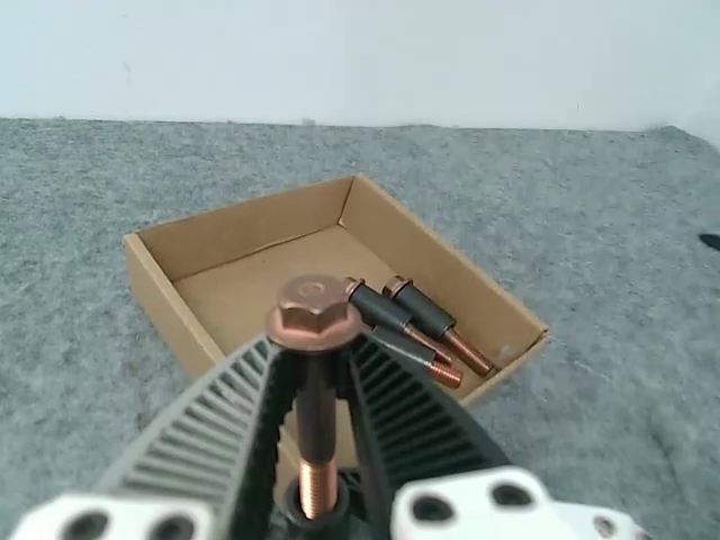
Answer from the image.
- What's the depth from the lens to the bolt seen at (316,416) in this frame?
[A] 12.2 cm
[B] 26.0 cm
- A
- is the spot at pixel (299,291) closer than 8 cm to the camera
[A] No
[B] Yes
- A
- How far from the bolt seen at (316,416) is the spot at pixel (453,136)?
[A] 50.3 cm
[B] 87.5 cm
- A
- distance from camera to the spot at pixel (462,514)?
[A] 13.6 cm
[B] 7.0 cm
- B
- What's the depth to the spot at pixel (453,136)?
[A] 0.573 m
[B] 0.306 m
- A
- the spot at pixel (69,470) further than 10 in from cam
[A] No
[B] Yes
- A
